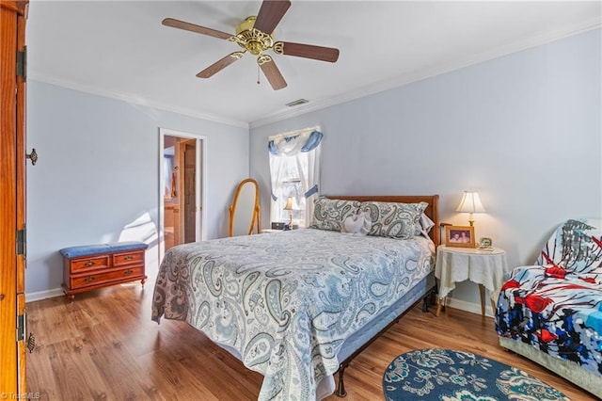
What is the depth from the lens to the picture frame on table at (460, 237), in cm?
271.9
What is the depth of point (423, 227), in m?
2.97
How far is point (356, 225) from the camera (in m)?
3.07
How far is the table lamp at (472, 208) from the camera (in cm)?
267.8
